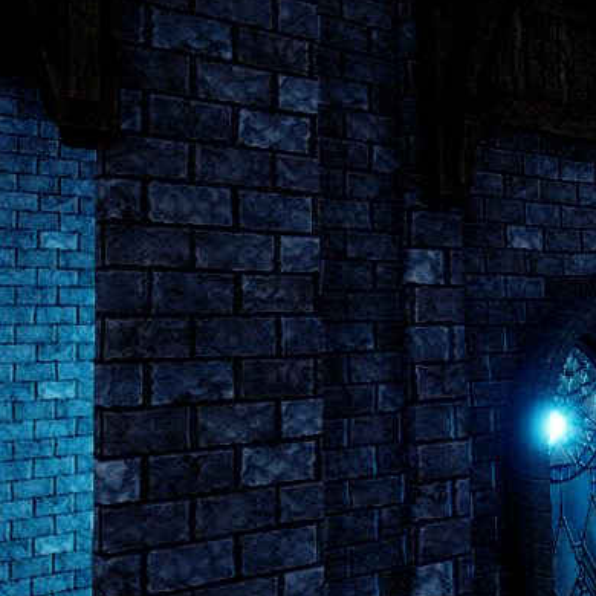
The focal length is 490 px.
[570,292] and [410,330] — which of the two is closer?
[410,330]

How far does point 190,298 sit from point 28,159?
13.3 ft

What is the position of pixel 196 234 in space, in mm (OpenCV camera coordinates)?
(-446, -277, 2167)

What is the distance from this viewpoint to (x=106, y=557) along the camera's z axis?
1950 mm

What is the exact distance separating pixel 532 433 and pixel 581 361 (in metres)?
1.41

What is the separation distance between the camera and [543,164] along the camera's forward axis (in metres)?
3.59

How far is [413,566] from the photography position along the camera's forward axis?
294 centimetres

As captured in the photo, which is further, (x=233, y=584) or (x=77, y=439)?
(x=77, y=439)

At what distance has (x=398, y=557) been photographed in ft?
9.68

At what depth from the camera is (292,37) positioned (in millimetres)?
2401

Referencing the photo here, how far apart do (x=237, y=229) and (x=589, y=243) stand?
2.89 m

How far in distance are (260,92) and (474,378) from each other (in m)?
2.22

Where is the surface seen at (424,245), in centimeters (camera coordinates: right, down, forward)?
(80, -33, 310)

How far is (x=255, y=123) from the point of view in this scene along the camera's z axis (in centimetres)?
230

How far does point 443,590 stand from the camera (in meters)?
2.97

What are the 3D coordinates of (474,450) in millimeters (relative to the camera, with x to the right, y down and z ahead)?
(1171, 1010, 3202)

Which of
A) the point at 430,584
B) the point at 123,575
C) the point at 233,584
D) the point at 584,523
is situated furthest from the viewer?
the point at 584,523

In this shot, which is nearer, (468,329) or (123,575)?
(123,575)

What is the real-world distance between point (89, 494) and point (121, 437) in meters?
3.72

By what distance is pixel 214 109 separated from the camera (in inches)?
88.2

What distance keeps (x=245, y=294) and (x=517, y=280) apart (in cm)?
216

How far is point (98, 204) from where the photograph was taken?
6.82 feet

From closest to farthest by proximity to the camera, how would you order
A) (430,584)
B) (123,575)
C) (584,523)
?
(123,575) → (430,584) → (584,523)
